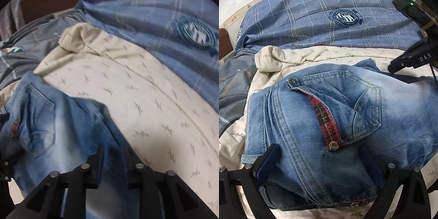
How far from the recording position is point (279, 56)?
28.7 centimetres

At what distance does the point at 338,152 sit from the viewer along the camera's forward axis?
9.6cm

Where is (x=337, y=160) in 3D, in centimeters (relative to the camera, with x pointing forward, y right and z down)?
(9.0, 0.9, 4.9)

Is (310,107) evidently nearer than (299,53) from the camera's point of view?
Yes

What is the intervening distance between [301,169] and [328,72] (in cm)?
13.9

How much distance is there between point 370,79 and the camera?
16.0 centimetres

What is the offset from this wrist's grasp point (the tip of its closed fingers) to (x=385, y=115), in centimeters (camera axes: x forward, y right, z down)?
(0.3, 9.2, -3.5)

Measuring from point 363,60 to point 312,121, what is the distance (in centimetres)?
16.8

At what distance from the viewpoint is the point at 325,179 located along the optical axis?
0.253 ft

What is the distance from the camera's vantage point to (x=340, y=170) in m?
0.08

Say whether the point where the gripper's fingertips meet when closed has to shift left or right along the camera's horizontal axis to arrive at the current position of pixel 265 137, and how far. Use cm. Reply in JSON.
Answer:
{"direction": "left", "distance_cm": 5.6}

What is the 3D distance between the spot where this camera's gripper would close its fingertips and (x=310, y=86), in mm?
77

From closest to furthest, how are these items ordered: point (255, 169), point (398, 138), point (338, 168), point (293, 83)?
point (255, 169), point (338, 168), point (398, 138), point (293, 83)

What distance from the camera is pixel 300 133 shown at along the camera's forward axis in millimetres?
99

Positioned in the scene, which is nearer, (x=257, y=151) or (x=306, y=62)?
(x=257, y=151)

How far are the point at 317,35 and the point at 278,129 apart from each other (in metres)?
0.42

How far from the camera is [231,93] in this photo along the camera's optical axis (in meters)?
0.17

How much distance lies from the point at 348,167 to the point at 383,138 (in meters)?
0.06

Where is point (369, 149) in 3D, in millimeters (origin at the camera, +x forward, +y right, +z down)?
(91, 41, 39)

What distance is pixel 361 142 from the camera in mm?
109

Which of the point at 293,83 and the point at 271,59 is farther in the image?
the point at 271,59

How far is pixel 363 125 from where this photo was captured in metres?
0.12

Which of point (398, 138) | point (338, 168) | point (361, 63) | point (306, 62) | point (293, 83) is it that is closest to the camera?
point (338, 168)

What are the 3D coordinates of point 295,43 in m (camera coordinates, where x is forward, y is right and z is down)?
(0.362, -0.132, -0.283)

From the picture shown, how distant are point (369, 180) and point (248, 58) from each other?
1.686 feet

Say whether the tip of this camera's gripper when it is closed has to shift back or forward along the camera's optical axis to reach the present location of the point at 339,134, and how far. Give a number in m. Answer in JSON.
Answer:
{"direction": "back", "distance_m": 0.023}

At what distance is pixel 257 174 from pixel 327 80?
14.4 centimetres
